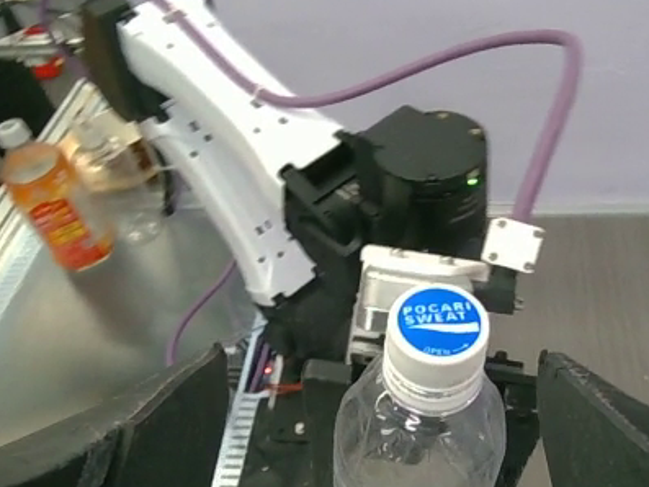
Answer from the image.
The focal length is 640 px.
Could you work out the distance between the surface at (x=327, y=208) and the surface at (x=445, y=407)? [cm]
I get 21.3 centimetres.
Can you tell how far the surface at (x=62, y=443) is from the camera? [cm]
8.9 centimetres or so.
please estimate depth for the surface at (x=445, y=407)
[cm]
I'd say 18.7 centimetres.
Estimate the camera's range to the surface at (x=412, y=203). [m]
The surface at (x=412, y=203) sits about 0.309 metres away.
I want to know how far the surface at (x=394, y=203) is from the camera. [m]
Roughly 0.317 metres.
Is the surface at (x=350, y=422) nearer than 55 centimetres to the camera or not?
yes
